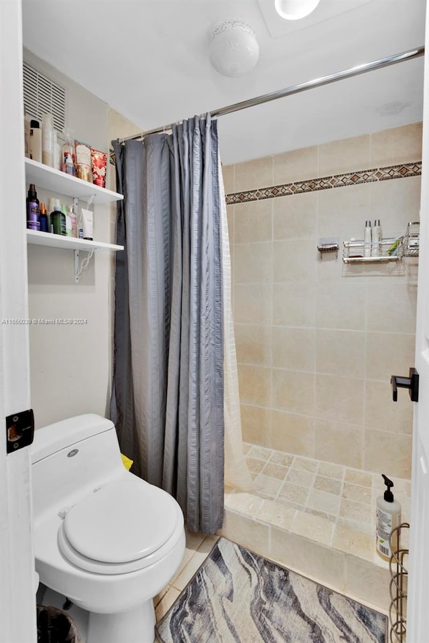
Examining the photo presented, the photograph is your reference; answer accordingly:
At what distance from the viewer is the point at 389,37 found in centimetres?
120

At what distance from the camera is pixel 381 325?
1.89m

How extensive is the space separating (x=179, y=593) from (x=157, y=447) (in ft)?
2.00

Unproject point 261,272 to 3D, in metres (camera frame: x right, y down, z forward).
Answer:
(0.34, -0.35, 2.23)

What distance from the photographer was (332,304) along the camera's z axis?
2020 millimetres

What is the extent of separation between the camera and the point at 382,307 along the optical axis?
1880 mm

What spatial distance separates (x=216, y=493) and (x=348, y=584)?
662mm

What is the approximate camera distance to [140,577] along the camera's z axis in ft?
3.10

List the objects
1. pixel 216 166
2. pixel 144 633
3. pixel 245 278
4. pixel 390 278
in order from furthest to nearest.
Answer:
pixel 245 278 > pixel 390 278 > pixel 216 166 > pixel 144 633

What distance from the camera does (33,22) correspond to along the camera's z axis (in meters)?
1.15

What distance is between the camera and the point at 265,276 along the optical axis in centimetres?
222

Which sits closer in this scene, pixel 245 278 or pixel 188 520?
pixel 188 520

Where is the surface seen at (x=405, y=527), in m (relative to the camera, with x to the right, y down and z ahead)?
(0.84, 0.91, 1.36)

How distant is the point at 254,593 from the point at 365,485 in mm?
922

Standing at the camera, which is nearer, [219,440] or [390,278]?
[219,440]

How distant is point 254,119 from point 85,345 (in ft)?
5.07

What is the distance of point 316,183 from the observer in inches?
79.3

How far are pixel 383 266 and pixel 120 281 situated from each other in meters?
1.56

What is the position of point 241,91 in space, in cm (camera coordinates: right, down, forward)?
(13, -113, 151)

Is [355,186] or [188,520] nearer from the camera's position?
[188,520]

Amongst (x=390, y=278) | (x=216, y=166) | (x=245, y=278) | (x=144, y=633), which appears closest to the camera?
(x=144, y=633)

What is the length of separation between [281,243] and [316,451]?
146cm

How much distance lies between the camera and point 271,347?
2230 mm
